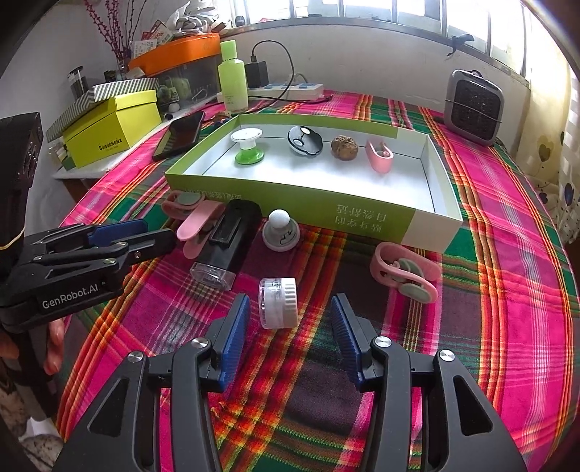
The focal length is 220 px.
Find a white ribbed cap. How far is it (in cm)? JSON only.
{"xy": [290, 303], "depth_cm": 10.4}
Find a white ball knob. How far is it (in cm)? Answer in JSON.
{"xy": [281, 231], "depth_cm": 14.4}
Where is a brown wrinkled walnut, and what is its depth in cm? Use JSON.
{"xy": [344, 146], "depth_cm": 20.5}
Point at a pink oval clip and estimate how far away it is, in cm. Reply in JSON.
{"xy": [380, 156], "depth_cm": 19.3}
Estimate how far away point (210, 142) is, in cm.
22.2
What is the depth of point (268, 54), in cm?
47.7
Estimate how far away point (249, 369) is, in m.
0.11
